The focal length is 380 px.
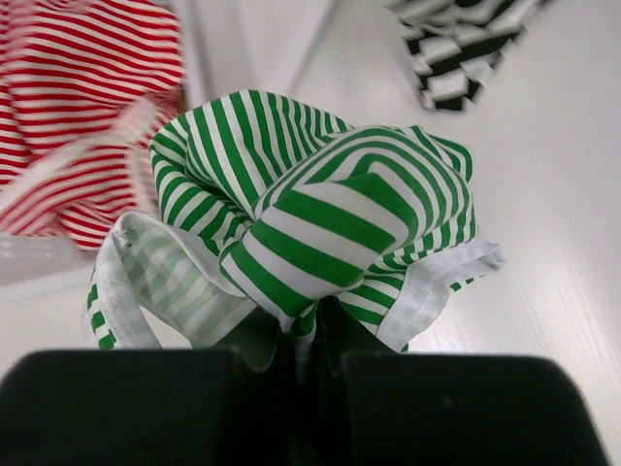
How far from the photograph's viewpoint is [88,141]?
324mm

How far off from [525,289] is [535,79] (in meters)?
0.22

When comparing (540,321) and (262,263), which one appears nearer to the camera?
(262,263)

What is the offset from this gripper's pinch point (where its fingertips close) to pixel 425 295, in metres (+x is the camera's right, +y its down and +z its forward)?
(0.047, 0.004, 0.001)

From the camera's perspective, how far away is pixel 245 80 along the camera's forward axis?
1.451 ft

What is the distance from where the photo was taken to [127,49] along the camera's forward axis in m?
0.34

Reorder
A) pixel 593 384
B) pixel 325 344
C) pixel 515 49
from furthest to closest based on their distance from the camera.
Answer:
pixel 515 49, pixel 593 384, pixel 325 344

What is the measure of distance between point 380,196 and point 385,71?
0.37 metres

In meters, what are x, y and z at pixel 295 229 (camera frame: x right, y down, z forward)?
(-0.004, -0.002, 0.092)

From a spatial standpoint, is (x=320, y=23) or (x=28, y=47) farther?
(x=320, y=23)

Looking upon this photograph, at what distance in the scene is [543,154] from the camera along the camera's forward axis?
378 mm

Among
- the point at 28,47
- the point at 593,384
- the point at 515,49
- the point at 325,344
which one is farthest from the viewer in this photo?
the point at 515,49

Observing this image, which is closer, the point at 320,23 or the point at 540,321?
the point at 540,321

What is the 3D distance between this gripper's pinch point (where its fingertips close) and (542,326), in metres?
0.31

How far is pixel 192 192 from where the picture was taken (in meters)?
0.15

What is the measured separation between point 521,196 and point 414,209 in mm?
334

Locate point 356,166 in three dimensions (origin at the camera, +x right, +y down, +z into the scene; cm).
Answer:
(1.2, -1.8, 9.8)

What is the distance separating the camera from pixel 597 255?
356 millimetres

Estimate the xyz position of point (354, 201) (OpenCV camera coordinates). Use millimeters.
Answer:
(10, -9, 92)

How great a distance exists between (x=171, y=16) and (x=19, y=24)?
12.1cm

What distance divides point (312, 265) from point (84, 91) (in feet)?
1.11

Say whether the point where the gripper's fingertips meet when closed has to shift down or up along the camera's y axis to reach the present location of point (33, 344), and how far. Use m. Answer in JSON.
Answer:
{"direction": "down", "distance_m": 0.104}

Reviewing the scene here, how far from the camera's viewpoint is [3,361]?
429 mm

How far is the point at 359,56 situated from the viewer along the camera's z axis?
0.43m

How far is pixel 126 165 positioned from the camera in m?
0.34

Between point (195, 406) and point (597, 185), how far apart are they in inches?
17.58

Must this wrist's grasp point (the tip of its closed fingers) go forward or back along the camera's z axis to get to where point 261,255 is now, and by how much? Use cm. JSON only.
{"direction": "back", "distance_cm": 5.5}
